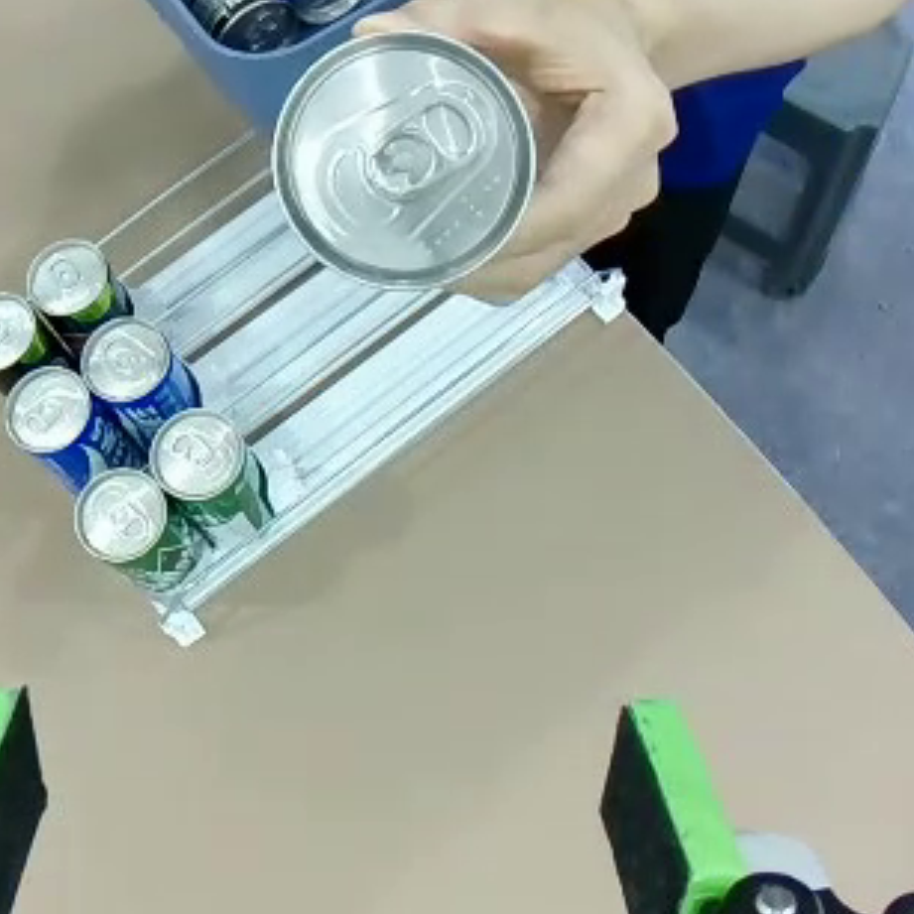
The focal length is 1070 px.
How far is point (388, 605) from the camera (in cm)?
67.9
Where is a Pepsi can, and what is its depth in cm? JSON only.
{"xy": [58, 424], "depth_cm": 59.0}
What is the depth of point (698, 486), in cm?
67.9
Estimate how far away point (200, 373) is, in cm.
73.7
